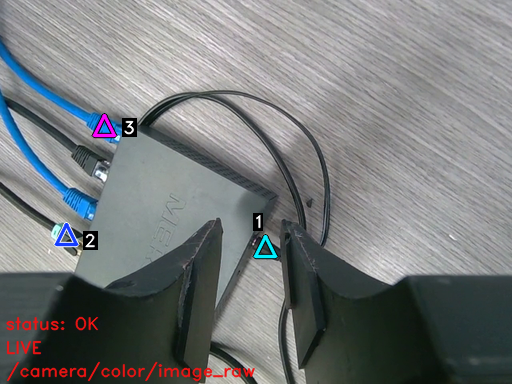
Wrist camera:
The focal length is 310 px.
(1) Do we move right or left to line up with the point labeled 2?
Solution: Left
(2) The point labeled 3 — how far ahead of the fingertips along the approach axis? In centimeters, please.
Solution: 8 cm
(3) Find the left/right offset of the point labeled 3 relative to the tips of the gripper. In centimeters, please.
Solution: Left: 9 cm
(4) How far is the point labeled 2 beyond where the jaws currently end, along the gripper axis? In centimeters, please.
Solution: 3 cm
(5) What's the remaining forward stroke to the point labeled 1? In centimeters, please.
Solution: 1 cm
